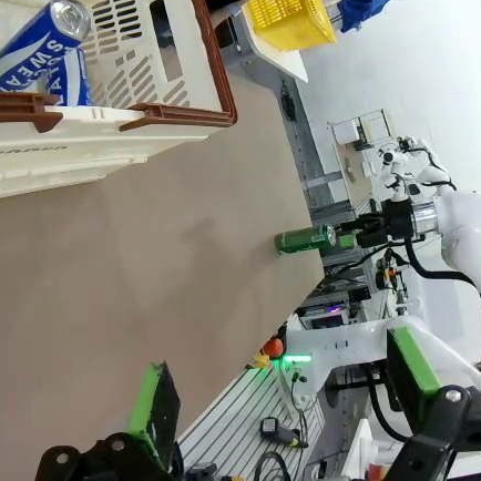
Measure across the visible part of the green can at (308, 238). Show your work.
Physical span ≈ 14.6 cm
Endpoints: (276, 243), (335, 235)
Span in pixels = √((335 - 276)² + (243 - 235)²) = 60 px
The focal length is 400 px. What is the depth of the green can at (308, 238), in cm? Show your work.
Depth = focal length · physical span / span in pixels = 400 · 14.6 / 60 = 97.3 cm
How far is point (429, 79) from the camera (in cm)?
374.0
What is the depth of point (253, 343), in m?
0.762
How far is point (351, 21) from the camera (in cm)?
298.2
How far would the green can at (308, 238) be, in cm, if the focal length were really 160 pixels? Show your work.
Depth = focal length · physical span / span in pixels = 160 · 14.6 / 60 = 38.9 cm
